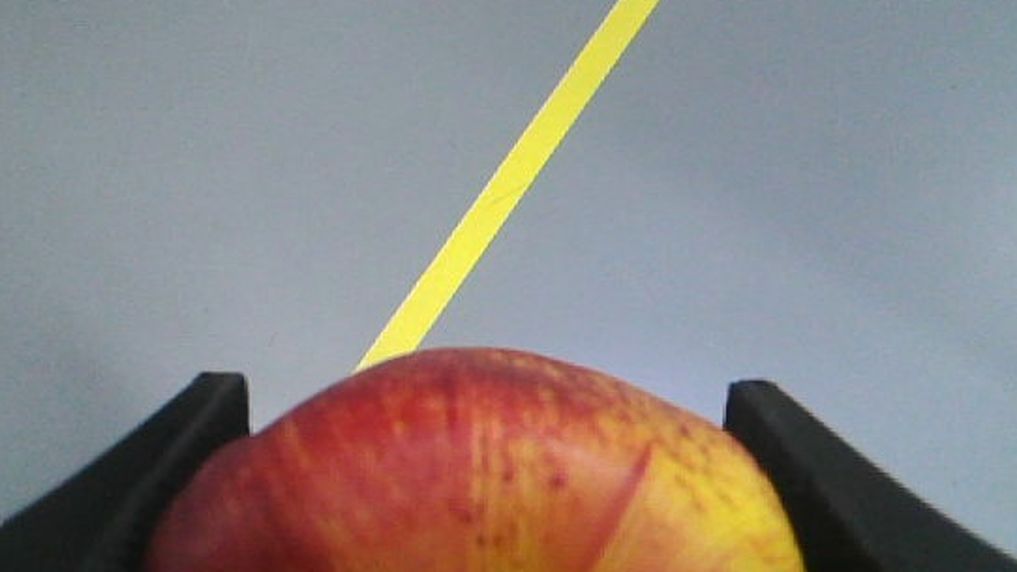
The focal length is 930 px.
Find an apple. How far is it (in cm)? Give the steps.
Position in the image: (470, 518)
Opposite edges: (162, 520), (785, 520)
Size in the image = 785 - 162 = 623 px
Real size ~ 6.2 cm
Distance = focal length * real size / size in the image = 930 * 6.2 / 623 = 9.3 cm
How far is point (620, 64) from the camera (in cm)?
129.5
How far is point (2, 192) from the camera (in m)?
1.517
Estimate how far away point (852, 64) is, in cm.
119.5
